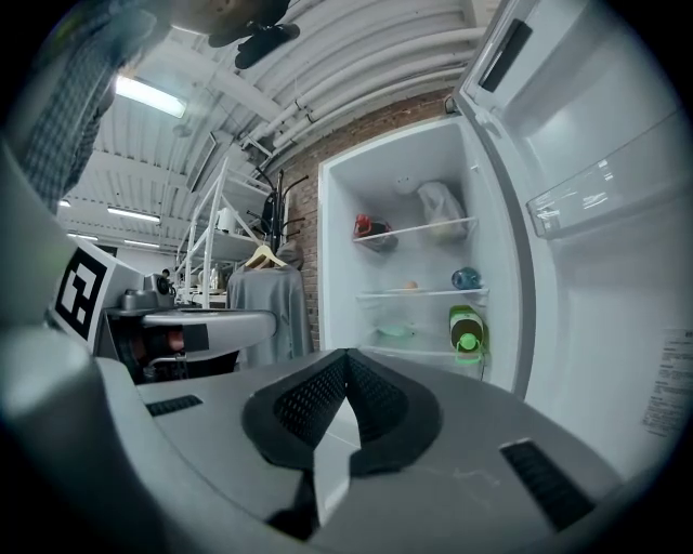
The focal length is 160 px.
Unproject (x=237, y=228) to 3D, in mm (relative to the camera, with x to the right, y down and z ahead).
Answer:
(-846, -345, 1112)

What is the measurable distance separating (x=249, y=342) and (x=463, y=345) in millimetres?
437

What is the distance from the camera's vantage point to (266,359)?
64.5cm

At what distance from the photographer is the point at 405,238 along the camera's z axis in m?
0.758

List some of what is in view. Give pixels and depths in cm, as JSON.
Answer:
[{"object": "pale green dish", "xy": [395, 331], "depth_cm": 62.5}, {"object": "white bag", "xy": [443, 211], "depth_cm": 51.3}, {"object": "green bottle", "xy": [467, 326], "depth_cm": 36.1}]

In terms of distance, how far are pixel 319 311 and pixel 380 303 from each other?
14.98 inches

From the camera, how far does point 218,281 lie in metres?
1.002

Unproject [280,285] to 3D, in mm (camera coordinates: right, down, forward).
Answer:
(-289, 52, 688)

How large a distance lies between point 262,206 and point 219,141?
100.9cm

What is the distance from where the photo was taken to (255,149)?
4.788ft

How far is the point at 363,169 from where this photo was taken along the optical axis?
1.621ft

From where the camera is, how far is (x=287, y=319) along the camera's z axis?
2.150 ft

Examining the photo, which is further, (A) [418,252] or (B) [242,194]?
(B) [242,194]

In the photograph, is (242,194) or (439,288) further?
(242,194)

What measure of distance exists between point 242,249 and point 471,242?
5.279 feet

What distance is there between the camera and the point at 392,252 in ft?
2.582

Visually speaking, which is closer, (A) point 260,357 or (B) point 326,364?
(B) point 326,364

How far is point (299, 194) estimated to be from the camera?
1419 millimetres
